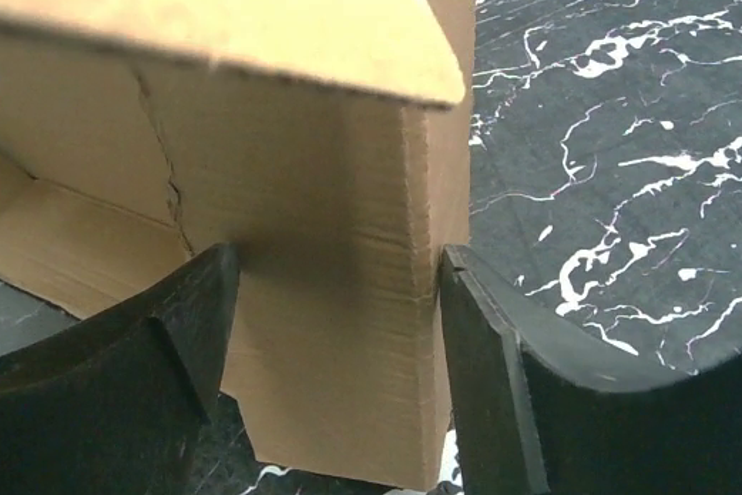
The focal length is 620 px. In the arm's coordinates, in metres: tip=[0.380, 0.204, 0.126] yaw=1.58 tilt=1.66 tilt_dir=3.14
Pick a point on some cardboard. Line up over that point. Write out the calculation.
Cardboard: pixel (27, 110)
Where the gripper would land: (334, 255)
Error right in the image ≈ -0.157 m
Error up in the image ≈ 0.139 m
Image right, in the arm's axes = (cos(yaw), sin(yaw)) = (cos(1.58), sin(1.58)) = (-0.009, 1.000)
Image up, in the arm's axes = (-sin(yaw), cos(yaw)) = (-1.000, -0.009)
Move = error right × image right + error up × image up = -0.157 × (-0.009, 1.000) + 0.139 × (-1.000, -0.009) = (-0.138, -0.158) m
Goal = tip + move = (0.380, 0.204) + (-0.138, -0.158) = (0.242, 0.046) m
Length of the move = √((-0.138)² + (-0.158)²) = 0.210 m
Lined up before moving (within 0.02 m)? 0.210 ≥ 0.02, so no
